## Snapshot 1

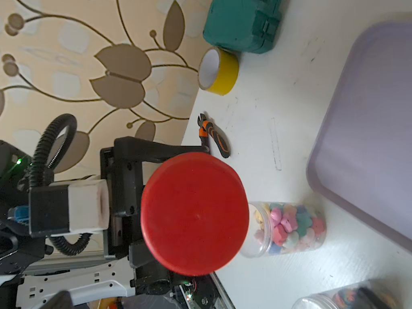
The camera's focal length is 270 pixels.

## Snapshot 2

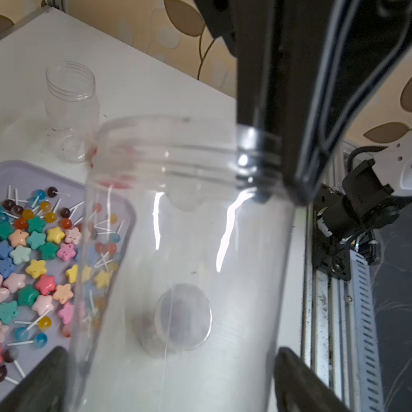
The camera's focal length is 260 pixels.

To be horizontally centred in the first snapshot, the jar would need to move left.
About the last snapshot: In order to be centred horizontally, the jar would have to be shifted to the right.
